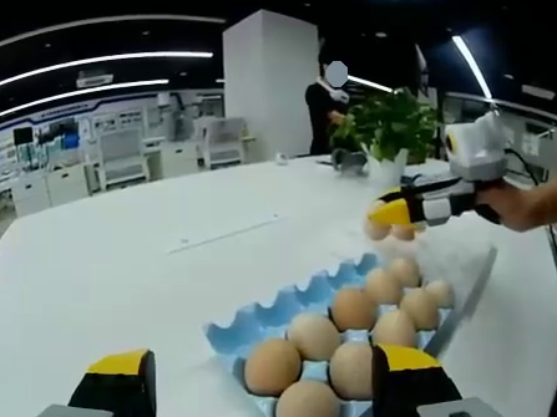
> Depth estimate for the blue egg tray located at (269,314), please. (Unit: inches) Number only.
9.5
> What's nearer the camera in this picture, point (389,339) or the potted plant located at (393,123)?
point (389,339)
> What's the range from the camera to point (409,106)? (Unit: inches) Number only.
28.6
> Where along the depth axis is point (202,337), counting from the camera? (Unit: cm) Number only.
23.7
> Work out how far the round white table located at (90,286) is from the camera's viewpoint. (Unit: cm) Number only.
29.9
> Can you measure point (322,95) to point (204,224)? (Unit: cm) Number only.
135.4
